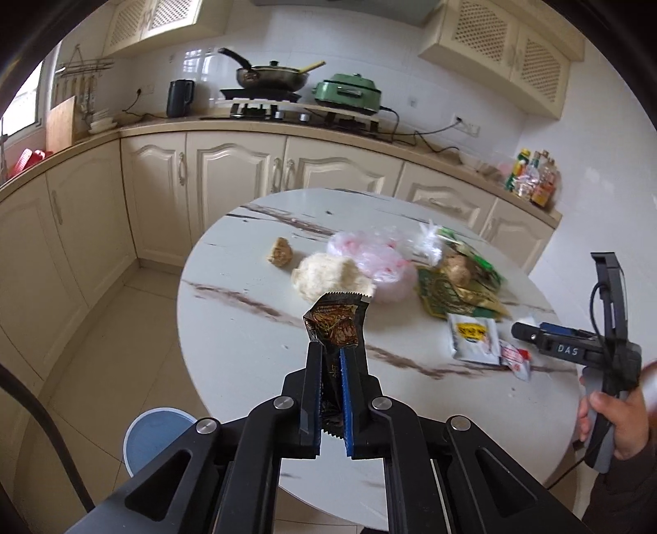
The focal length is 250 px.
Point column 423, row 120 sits 1.129 meters from the camera.
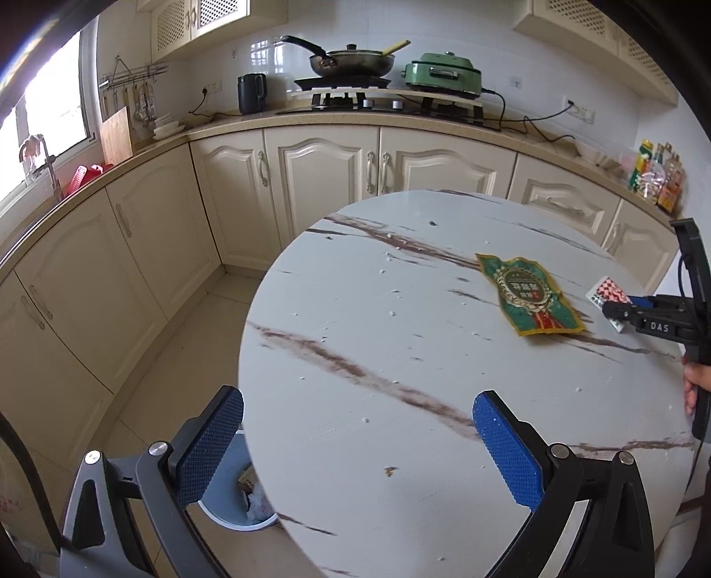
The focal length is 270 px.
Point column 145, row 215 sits 0.779 meters from the camera.
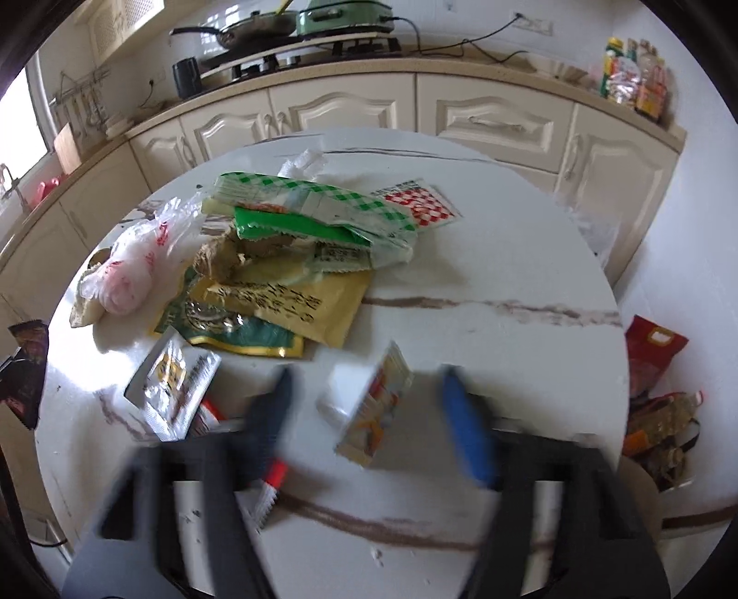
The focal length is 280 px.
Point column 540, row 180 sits 0.620 meters from the camera.
